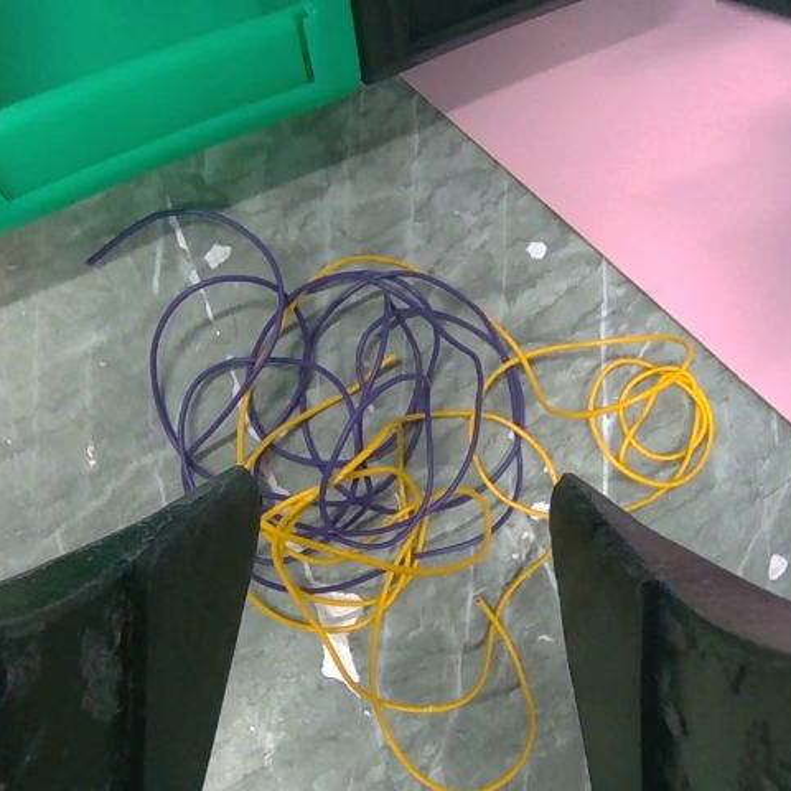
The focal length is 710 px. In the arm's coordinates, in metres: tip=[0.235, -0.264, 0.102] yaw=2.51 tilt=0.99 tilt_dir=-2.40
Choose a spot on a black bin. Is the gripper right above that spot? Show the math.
Black bin: at (430, 37)
Going straight down, the gripper lands at: (335, 470)
Gap right in the image ≈ 0.021 m
Gap up in the image ≈ 0.132 m
Image right, in the arm's axes = (cos(yaw), sin(yaw)) = (cos(2.51), sin(2.51)) = (-0.807, 0.590)
Image up, in the arm's axes = (-sin(yaw), cos(yaw)) = (-0.590, -0.807)
Move = gap right × image right + gap up × image up = 0.021 × (-0.807, 0.590) + 0.132 × (-0.590, -0.807) = (-0.095, -0.094) m
Goal = tip + move = (0.235, -0.264) + (-0.095, -0.094) = (0.140, -0.358) m
Distance to move = √((-0.095)² + (-0.094)²) = 0.134 m
Lined up (within 0.02 m)? 0.134 ≥ 0.02, so no
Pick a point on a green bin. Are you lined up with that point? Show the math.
Green bin: at (163, 78)
Going straight down, the gripper lands at: (335, 470)
Gap right in the image ≈ -0.054 m
Gap up in the image ≈ 0.104 m
Image right, in the arm's axes = (cos(yaw), sin(yaw)) = (cos(2.51), sin(2.51)) = (-0.807, 0.590)
Image up, in the arm's axes = (-sin(yaw), cos(yaw)) = (-0.590, -0.807)
Move = gap right × image right + gap up × image up = -0.054 × (-0.807, 0.590) + 0.104 × (-0.590, -0.807) = (-0.018, -0.116) m
Goal = tip + move = (0.235, -0.264) + (-0.018, -0.116) = (0.217, -0.380) m
Distance to move = √((-0.018)² + (-0.116)²) = 0.117 m
Lined up (within 0.02 m)? 0.117 ≥ 0.02, so no
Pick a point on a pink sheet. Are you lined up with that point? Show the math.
Pink sheet: at (770, 172)
Going straight down, the gripper lands at: (335, 470)
Gap right in the image ≈ 0.175 m
Gap up in the image ≈ 0.120 m
Image right, in the arm's axes = (cos(yaw), sin(yaw)) = (cos(2.51), sin(2.51)) = (-0.807, 0.590)
Image up, in the arm's axes = (-sin(yaw), cos(yaw)) = (-0.590, -0.807)
Move = gap right × image right + gap up × image up = 0.175 × (-0.807, 0.590) + 0.120 × (-0.590, -0.807) = (-0.212, 0.006) m
Goal = tip + move = (0.235, -0.264) + (-0.212, 0.006) = (0.023, -0.258) m
Distance to move = √((-0.212)² + 0.006²) = 0.212 m
Lined up (within 0.02 m)? 0.212 ≥ 0.02, so no
